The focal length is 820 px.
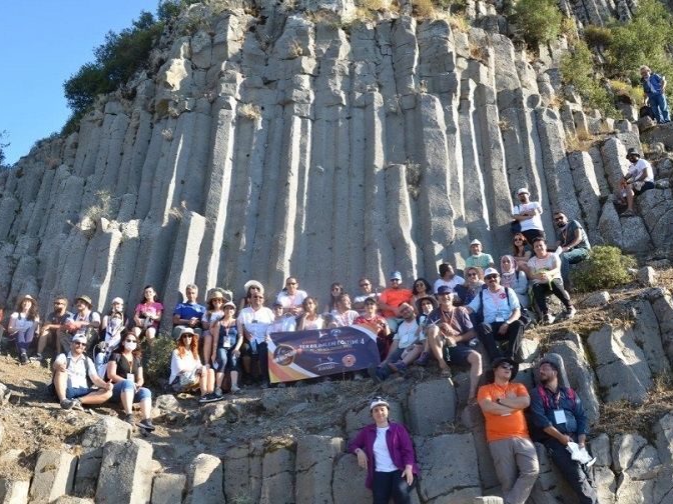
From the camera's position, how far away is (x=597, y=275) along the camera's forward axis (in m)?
14.6

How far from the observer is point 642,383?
1123 centimetres

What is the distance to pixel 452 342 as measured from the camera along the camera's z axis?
11681 mm

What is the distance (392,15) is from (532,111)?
4777 millimetres

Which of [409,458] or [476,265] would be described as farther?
[476,265]

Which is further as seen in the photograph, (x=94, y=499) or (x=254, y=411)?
(x=254, y=411)

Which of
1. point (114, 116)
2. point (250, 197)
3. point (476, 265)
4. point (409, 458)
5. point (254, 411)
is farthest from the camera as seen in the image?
point (114, 116)

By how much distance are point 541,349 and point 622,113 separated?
13243 mm

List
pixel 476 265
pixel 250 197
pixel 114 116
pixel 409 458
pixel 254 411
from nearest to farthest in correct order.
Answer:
pixel 409 458
pixel 254 411
pixel 476 265
pixel 250 197
pixel 114 116

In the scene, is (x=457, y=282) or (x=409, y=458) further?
(x=457, y=282)

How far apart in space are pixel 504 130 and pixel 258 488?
1101 cm

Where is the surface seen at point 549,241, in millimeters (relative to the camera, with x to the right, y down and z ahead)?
(4337, -215, 16811)

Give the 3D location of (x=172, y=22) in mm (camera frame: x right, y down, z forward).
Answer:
(-4921, -6907, 24470)

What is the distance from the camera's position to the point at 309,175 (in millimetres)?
18209

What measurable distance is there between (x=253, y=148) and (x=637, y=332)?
9890mm

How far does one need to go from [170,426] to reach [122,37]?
20.0 m

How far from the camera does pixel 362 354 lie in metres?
13.0

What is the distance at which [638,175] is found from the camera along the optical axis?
17270 mm

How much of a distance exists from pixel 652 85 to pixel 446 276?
1044 centimetres

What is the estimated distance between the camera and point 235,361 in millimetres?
13678

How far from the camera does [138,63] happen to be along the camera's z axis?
88.7ft

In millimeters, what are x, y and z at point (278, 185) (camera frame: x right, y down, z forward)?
(-1278, -1478, 18128)

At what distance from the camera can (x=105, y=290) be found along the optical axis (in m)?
16.4
